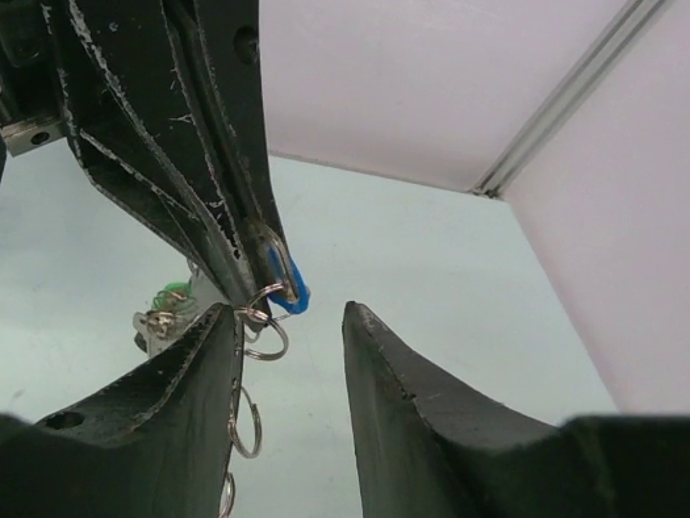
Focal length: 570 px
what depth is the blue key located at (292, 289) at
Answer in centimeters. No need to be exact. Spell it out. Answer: sixteen centimetres
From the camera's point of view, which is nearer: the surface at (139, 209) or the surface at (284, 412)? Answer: the surface at (139, 209)
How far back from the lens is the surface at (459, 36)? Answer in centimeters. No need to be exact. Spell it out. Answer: seventy-four centimetres
